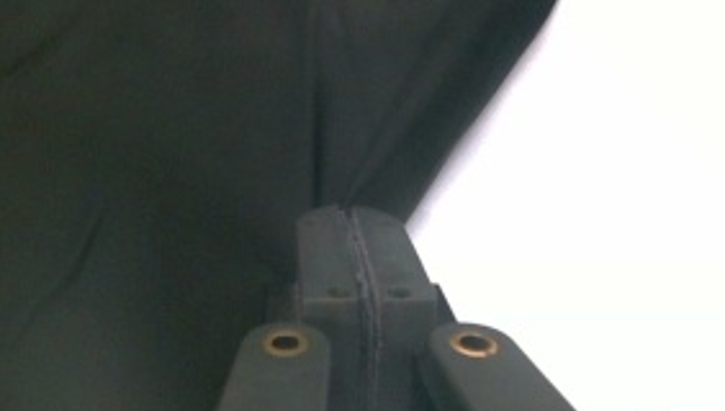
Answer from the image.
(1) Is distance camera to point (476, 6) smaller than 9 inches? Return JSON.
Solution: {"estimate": true}
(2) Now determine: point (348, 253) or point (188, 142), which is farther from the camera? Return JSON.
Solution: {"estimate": "point (188, 142)"}
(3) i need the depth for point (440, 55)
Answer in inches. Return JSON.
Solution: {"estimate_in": 6.3}
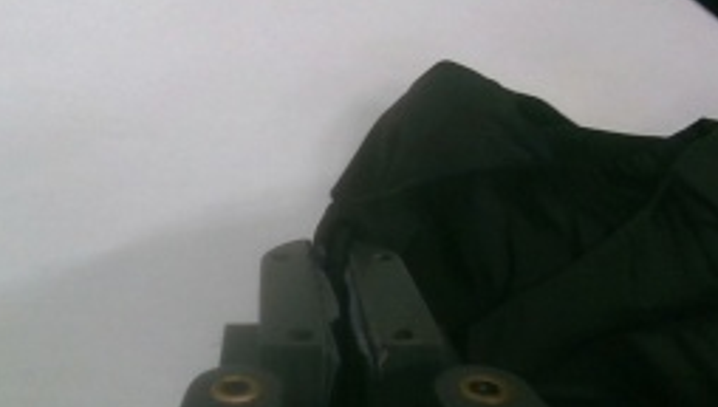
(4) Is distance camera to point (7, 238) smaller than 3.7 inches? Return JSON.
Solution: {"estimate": false}
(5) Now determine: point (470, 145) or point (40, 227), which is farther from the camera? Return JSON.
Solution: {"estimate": "point (470, 145)"}
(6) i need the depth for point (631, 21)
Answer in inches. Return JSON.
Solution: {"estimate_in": 17.4}
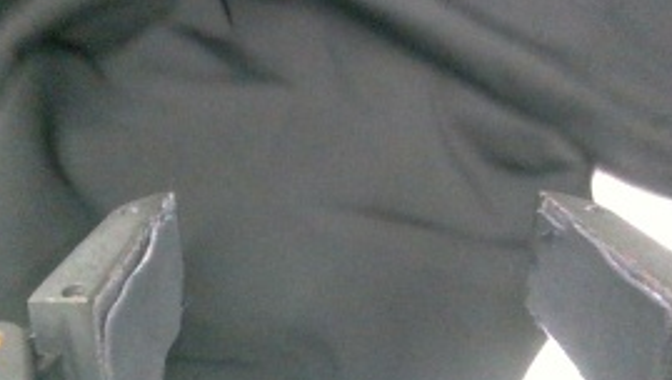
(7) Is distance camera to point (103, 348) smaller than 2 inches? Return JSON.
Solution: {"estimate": false}
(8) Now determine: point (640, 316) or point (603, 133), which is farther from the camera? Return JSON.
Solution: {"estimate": "point (603, 133)"}
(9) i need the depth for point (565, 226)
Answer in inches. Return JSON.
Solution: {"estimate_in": 3.5}
